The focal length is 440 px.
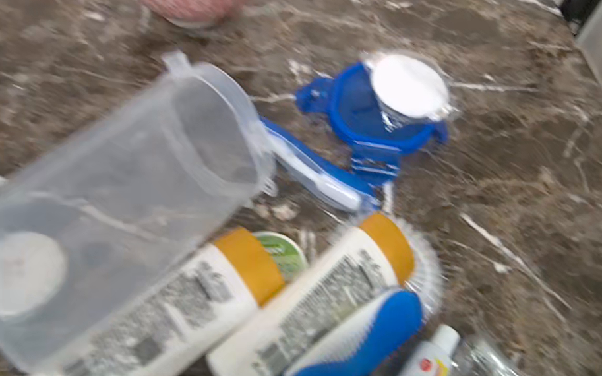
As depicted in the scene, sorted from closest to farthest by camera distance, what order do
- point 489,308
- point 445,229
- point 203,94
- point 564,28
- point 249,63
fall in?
point 203,94
point 489,308
point 445,229
point 249,63
point 564,28

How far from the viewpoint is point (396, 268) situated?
238 millimetres

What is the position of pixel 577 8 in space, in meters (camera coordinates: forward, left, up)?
(0.523, -0.335, 0.201)

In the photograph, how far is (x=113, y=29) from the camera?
360 mm

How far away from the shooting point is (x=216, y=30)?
0.380m

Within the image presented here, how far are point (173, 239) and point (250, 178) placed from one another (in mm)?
48

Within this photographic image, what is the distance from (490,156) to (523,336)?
136mm

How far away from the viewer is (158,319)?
0.201m

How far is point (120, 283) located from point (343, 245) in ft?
0.365

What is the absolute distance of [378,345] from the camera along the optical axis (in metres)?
0.220

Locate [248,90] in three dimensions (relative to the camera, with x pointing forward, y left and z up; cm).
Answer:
(34.3, 4.0, 6.9)

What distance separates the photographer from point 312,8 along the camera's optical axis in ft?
1.384

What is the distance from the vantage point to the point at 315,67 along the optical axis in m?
0.371

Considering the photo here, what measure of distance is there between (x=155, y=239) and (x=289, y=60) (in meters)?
0.204

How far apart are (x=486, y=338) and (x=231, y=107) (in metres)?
0.188

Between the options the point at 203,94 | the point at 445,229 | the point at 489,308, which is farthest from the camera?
the point at 445,229

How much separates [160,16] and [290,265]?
21.5cm

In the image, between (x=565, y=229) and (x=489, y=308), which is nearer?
(x=489, y=308)

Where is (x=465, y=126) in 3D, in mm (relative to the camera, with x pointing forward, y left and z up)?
(357, -135, 47)

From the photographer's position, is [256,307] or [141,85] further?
[141,85]

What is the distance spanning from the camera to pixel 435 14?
0.448m

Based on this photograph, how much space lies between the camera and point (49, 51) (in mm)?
334

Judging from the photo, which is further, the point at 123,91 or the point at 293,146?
the point at 123,91
